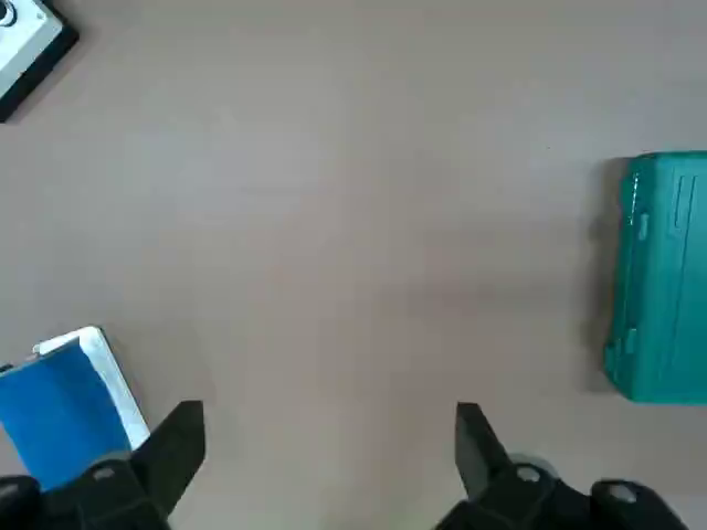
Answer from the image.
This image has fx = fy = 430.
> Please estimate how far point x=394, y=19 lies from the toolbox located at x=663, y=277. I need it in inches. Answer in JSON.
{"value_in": 19.4}
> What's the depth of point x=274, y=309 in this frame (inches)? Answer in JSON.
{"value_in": 25.3}
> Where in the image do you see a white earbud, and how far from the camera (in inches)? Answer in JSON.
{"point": null, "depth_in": null}
